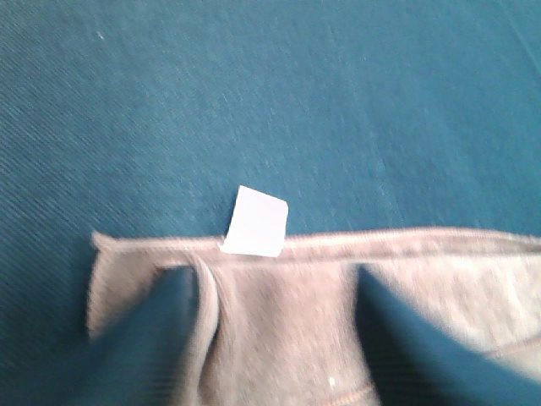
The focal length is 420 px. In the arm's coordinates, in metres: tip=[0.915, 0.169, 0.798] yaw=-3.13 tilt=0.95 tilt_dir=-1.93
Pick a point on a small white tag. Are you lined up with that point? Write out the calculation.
Small white tag: pixel (256, 233)
Going straight down, the gripper lands at: (187, 330)
Gap right in the picture ≈ 0.031 m
Gap up in the picture ≈ 0.050 m
Picture right, in the arm's axes = (cos(yaw), sin(yaw)) = (cos(-3.13), sin(-3.13)) = (-1.000, -0.012)
Picture up, in the arm's axes = (-sin(yaw), cos(yaw)) = (0.012, -1.000)
Move = gap right × picture right + gap up × picture up = 0.031 × (-1.000, -0.012) + 0.050 × (0.012, -1.000) = (-0.030, -0.050) m
Target = tip + move = (0.915, 0.169) + (-0.030, -0.050) = (0.885, 0.119) m
Length of the move = √((-0.030)² + (-0.050)²) = 0.058 m
Lined up (within 0.02 m)? 0.058 ≥ 0.02, so no
